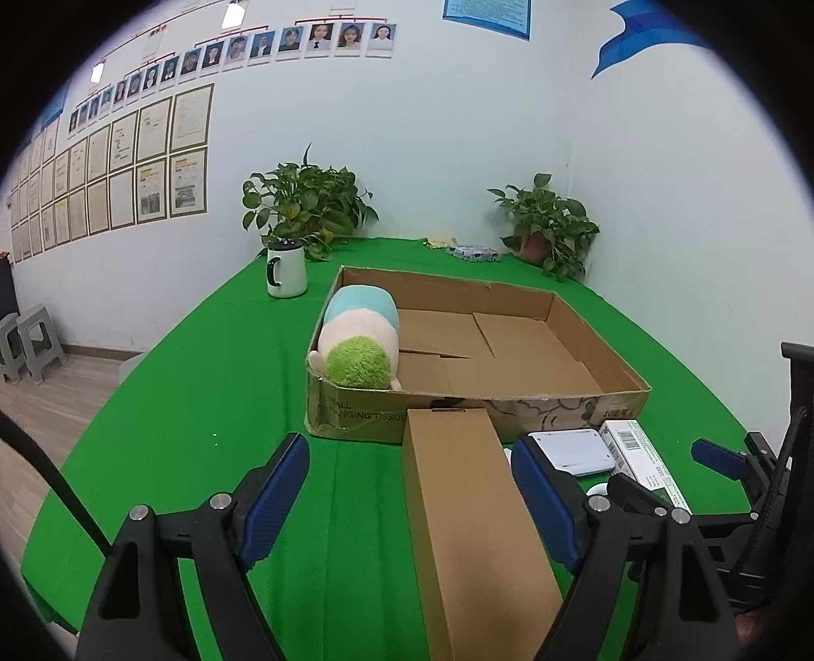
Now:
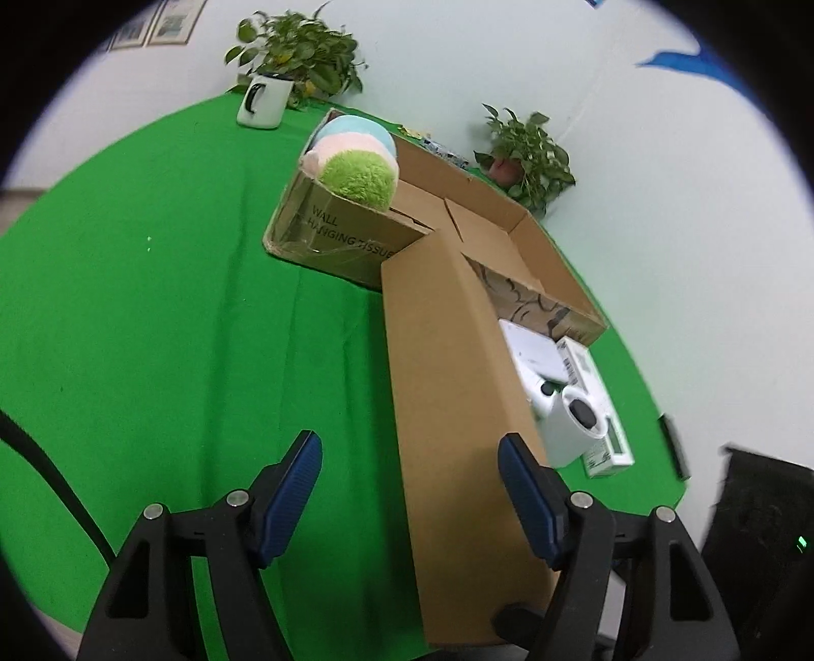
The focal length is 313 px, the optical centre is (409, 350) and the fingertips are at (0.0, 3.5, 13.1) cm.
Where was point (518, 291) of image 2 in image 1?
[535, 405]
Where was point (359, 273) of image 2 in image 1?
[387, 435]
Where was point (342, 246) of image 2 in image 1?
[362, 421]
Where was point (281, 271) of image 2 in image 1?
[321, 449]
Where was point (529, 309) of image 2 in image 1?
[556, 415]
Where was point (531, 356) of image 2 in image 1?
[565, 461]
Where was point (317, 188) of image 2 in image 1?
[324, 383]
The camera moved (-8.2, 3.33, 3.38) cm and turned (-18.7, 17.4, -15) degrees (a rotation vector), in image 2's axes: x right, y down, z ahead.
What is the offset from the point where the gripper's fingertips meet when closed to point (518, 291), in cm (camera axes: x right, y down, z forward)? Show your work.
Match in image 1: (535, 405)
Lens distortion: small
With the camera's turn undone = (535, 405) rotated by (18.7, -17.4, 15) degrees = (429, 319)
Disparity in x = 429 - 518 = -89 px
Pixels from centre = 429 - 409 = 20 px
Depth = (focal length × move right - pixels from centre × move ahead) / disparity = (313 × (-8.2) - 20 × 3.38) / (-89) = (-2566.6 - 67.6) / (-89) = -2634.2 / (-89) = 29.6 cm
Right of the camera ≈ 11.0 cm
Down from the camera ≈ -6.0 cm
From the fingertips = (right, down, depth) - fingertips = (11.0, -6.0, 29.6) - (0.0, 3.5, 13.1) = (11.0, -9.5, 16.5) cm
Between the fingers? no
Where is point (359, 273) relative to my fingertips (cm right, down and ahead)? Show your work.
Match in image 1: (387, 435)
Lens distortion: small
With the camera's turn undone = (387, 435) rotated by (18.7, -17.4, 15) degrees = (280, 312)
Disparity in x = 280 - 359 = -79 px
Pixels from centre = 280 - 409 = -129 px
Depth = (focal length × move right - pixels from centre × move ahead) / disparity = (313 × (-8.2) - (-129) × 3.38) / (-79) = (-2566.6 - (-436.02)) / (-79) = -2130.58 / (-79) = 27.0 cm
Right of the camera ≈ -4.4 cm
Down from the camera ≈ -6.9 cm
From the fingertips = (right, down, depth) - fingertips = (-4.4, -6.9, 27.0) - (0.0, 3.5, 13.1) = (-4.4, -10.4, 13.9) cm
Between the fingers? no
